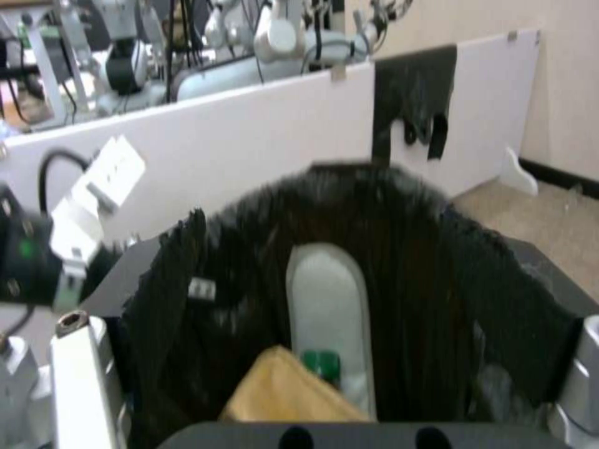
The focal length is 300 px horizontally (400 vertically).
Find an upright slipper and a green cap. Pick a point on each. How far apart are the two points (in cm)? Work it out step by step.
Upright slipper: at (325, 299), depth ≈ 28.0 cm
Green cap: at (321, 363), depth ≈ 27.0 cm
Difference in the image plane ≈ 4.2 cm
Depth difference = 28.0 - 27.0 = 1.0 cm
Total distance = √(difference in the image plane² + depth difference²) = √(4.2² + 1.0²) = 4.3 cm
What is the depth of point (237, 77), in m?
1.04
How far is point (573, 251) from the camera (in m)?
0.84
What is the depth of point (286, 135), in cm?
72.1
